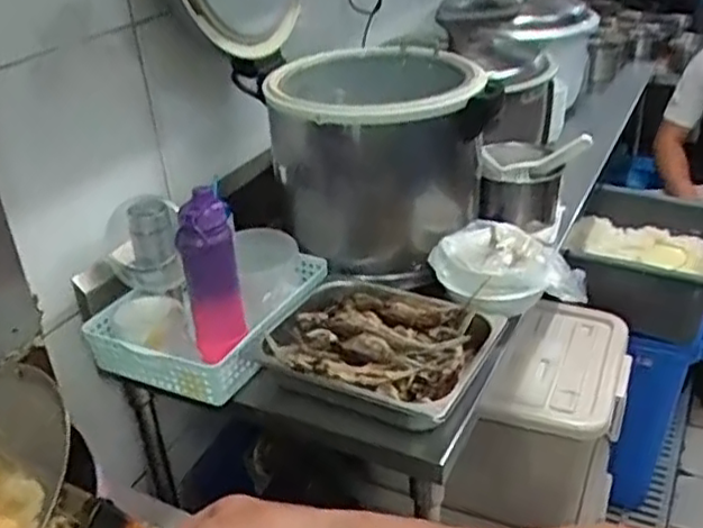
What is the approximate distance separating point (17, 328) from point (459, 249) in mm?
690

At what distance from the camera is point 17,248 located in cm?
109.6

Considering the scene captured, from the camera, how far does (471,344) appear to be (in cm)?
113.0

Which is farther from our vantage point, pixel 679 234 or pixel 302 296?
pixel 679 234

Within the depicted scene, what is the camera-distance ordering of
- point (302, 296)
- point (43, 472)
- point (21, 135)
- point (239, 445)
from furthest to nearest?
point (239, 445)
point (302, 296)
point (21, 135)
point (43, 472)

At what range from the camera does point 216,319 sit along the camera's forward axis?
1.17 metres

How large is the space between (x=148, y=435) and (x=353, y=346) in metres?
0.49

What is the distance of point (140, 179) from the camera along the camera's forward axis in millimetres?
1247

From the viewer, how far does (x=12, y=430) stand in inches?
31.61

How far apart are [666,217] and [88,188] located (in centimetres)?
131.7

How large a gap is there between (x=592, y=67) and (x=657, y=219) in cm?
42.7

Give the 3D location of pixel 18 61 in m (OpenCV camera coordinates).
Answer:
(-0.463, -0.282, 1.033)

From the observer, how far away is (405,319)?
118.3 cm

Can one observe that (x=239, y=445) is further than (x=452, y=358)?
Yes

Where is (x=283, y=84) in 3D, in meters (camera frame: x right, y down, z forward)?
(-0.106, -0.280, 1.162)

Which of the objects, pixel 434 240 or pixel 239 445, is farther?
pixel 239 445

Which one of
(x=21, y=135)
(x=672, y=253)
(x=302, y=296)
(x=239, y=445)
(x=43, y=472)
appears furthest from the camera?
(x=672, y=253)

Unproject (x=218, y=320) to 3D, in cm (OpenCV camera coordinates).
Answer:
(-21.0, 9.0, 117.4)

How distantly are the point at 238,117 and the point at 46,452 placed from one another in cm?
73.5

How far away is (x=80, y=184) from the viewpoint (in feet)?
3.77

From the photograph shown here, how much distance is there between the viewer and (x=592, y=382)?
1431 millimetres

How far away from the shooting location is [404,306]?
3.935ft

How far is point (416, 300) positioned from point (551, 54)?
70.8 centimetres
